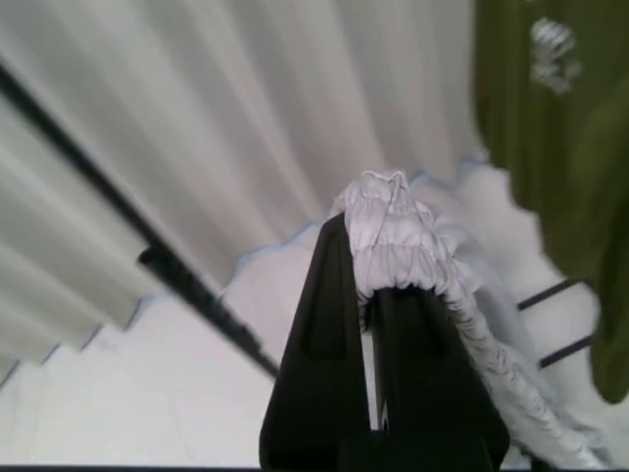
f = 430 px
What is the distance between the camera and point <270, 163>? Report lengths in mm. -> About 1247 mm.
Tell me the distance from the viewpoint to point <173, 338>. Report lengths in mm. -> The camera is 1357 mm from point <173, 338>.
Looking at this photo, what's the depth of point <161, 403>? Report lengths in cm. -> Looks like 121.7 cm.
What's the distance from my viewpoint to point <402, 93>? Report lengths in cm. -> 119.0 cm, roughly.
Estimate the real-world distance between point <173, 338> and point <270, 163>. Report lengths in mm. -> I'd say 639 mm.
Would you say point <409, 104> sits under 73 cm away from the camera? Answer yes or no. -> no
